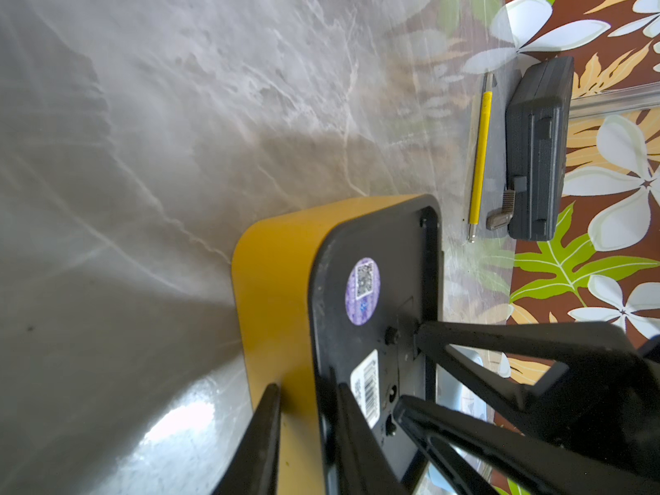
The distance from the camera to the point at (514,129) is 440 millimetres.
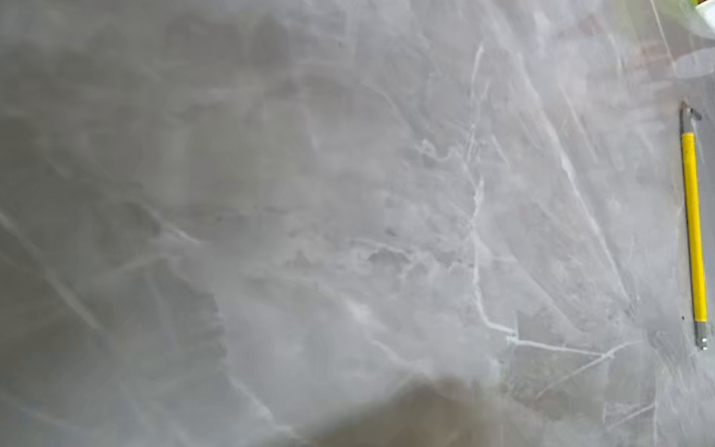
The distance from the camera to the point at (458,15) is 225 millimetres.
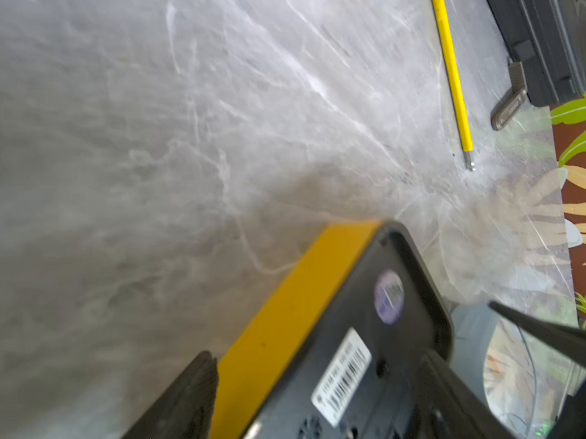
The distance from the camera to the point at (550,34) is 322 millimetres.
